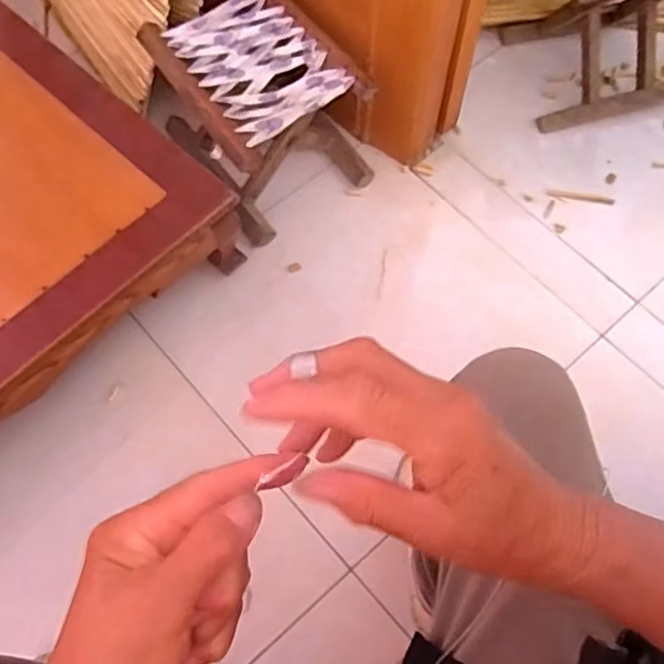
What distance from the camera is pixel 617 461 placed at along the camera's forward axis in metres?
0.783

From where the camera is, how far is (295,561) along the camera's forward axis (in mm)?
745

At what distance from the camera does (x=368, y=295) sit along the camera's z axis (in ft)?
3.001

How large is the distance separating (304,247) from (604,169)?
492 millimetres

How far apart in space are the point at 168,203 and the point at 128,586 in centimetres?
63.3

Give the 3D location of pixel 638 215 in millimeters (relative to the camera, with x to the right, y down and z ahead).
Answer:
(473, -176, 971)

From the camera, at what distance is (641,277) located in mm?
918

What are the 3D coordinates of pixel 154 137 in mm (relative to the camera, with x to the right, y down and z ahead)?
(-228, -247, 815)

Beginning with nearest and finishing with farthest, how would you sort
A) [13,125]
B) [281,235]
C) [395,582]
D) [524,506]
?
1. [524,506]
2. [395,582]
3. [13,125]
4. [281,235]

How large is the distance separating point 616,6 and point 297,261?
0.699 meters

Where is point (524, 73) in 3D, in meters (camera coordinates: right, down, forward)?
(0.323, -0.429, 1.072)

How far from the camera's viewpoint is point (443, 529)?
0.748 ft

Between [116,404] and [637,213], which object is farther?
[637,213]

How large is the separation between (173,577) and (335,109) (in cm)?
91.0

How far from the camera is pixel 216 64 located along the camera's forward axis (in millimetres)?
848

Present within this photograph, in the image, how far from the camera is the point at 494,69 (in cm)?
107.9

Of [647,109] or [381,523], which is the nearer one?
[381,523]

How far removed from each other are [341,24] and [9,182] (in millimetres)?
501

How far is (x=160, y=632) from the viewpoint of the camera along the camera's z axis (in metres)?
0.209

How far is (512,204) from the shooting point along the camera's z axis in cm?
98.0

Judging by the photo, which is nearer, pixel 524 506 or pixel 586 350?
pixel 524 506

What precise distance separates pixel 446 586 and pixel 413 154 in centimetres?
71.4

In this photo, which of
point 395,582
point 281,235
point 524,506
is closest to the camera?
point 524,506
